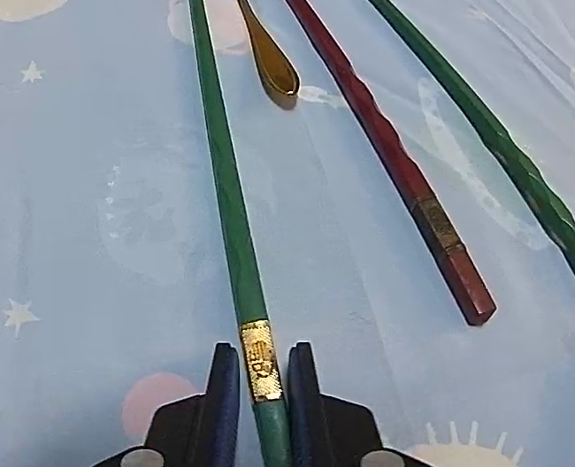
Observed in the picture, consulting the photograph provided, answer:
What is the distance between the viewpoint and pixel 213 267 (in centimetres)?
14.2

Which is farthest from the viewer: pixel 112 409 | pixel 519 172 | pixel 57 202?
pixel 519 172

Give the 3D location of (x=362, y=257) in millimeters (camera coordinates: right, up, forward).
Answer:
(20, -7, 148)

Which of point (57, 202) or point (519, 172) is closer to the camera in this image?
point (57, 202)

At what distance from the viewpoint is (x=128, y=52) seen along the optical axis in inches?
7.20

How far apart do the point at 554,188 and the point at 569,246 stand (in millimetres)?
25

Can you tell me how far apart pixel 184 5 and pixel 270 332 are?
0.451ft

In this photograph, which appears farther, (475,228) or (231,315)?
(475,228)

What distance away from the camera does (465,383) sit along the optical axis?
0.132 metres

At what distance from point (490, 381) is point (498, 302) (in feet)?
0.078

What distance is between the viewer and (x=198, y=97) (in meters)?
0.174

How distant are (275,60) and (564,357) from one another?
13.5 centimetres

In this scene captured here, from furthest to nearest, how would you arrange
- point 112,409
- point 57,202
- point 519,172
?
point 519,172, point 57,202, point 112,409

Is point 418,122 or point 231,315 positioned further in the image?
point 418,122

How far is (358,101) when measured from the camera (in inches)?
6.98

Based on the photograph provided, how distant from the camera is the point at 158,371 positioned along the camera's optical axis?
12.6cm

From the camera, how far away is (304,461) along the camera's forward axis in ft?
0.285

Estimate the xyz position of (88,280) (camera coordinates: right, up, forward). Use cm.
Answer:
(-5.2, -1.3, 13.7)

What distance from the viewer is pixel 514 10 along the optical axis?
226 mm

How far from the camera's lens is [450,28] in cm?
21.0

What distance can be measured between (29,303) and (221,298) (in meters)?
0.051

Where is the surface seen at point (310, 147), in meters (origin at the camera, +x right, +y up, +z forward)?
(0.007, 0.027, 0.167)

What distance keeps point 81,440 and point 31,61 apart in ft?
0.446
